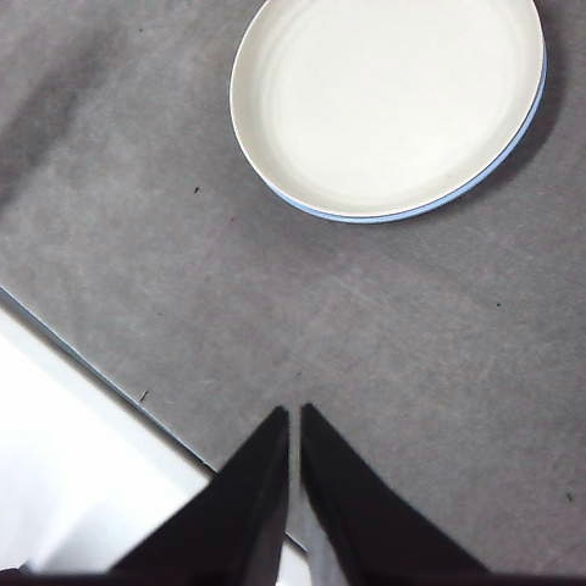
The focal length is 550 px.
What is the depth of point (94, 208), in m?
0.449
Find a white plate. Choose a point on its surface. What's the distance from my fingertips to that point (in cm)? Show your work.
Where the fingertips would meet: pixel (296, 423), depth ≈ 12.3 cm
White plate: pixel (386, 100), depth ≈ 37.9 cm
Forward = object depth − fingertip depth = 37.9 − 12.3 = 25.6 cm
Right of the fingertips ≈ 6.4 cm
Down from the fingertips ≈ -16.1 cm
Straight-line distance = √(forward² + right² + down²) = √(25.6² + 6.4² + (-16.1)²) = 30.9 cm
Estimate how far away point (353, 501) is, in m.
0.081
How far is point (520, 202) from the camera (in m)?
0.333
